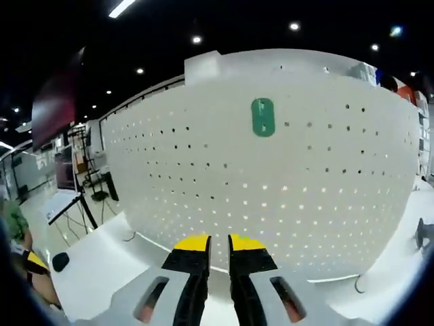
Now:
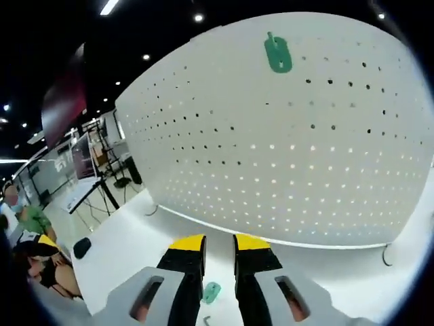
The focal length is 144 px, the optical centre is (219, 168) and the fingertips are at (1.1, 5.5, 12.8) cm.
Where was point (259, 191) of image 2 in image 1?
[246, 227]
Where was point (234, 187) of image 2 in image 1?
[221, 222]
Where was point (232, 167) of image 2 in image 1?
[221, 203]
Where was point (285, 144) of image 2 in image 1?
[272, 185]
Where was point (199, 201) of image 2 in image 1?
[181, 231]
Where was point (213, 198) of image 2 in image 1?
[197, 230]
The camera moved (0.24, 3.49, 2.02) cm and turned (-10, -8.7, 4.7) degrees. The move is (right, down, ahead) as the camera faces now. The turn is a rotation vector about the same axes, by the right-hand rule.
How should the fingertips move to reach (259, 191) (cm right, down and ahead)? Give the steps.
In image 1: (246, 227)
Lens distortion: too large to triangulate
Depth ≈ 21.0 cm
Right of the camera ≈ 6.1 cm
Down from the camera ≈ 3.5 cm
Offset = (right, down, depth) − fingertips = (6.1, 3.5, 21.0) − (1.1, 5.5, 12.8) = (5.0, -2.0, 8.2) cm
Between the fingers? no
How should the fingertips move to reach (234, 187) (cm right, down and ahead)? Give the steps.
In image 1: (221, 222)
Lens distortion: too large to triangulate
Depth ≈ 23.1 cm
Right of the camera ≈ 2.6 cm
Down from the camera ≈ 3.2 cm
Offset = (right, down, depth) − fingertips = (2.6, 3.2, 23.1) − (1.1, 5.5, 12.8) = (1.5, -2.3, 10.3) cm
Between the fingers? no
